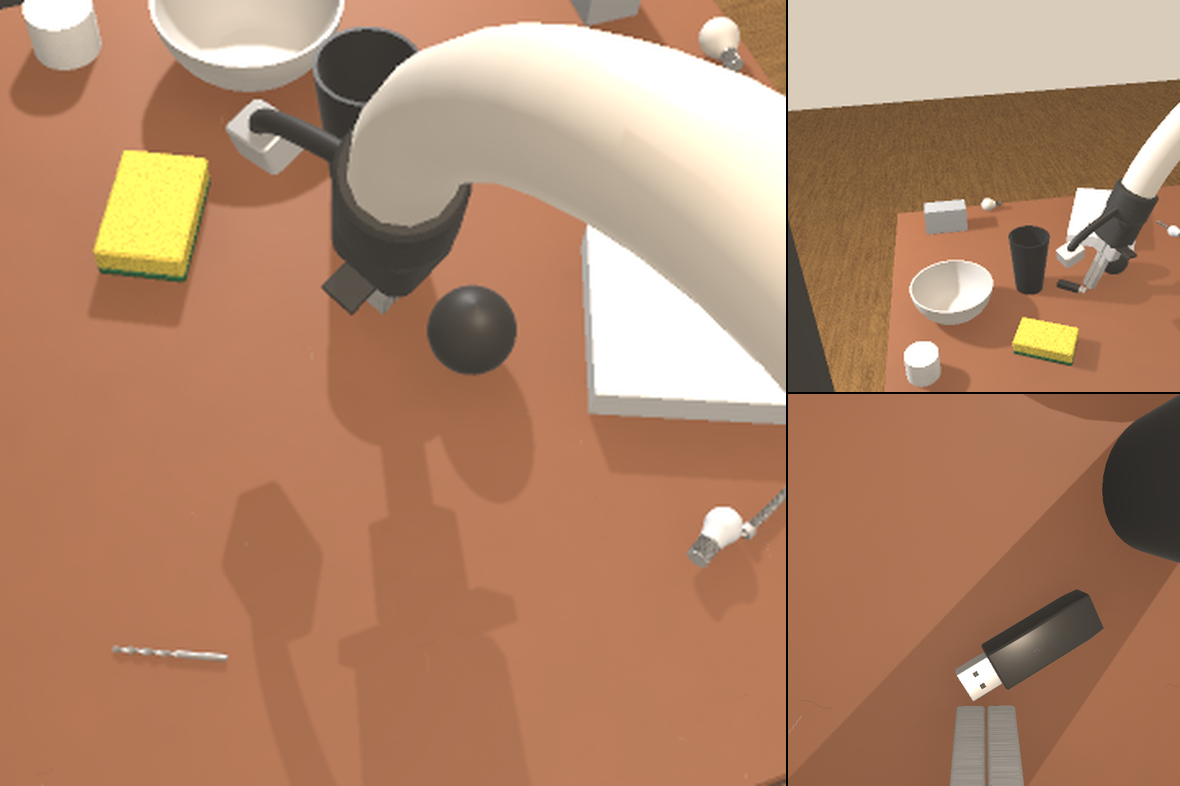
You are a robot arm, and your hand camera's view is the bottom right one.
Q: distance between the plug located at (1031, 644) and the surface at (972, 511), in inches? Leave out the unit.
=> 2
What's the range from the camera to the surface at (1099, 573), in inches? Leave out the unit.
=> 5
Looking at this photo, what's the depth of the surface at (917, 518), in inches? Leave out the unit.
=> 4
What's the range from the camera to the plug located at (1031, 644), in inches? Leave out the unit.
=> 4
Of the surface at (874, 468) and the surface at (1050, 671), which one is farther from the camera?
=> surface at (1050, 671)
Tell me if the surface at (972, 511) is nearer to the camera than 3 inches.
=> No
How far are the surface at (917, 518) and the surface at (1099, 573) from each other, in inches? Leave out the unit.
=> 3
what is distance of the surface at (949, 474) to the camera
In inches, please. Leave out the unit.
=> 4
